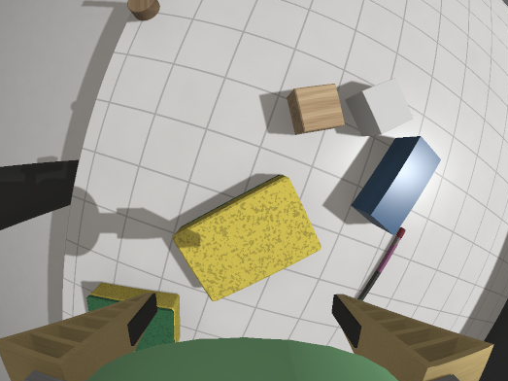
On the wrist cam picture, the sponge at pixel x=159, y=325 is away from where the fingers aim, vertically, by 8 cm down.
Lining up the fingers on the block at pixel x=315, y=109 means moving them 6 cm to the right and 12 cm up.
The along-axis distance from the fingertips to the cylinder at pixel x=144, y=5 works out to 9 cm.
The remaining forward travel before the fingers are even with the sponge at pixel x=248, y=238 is 11 cm.
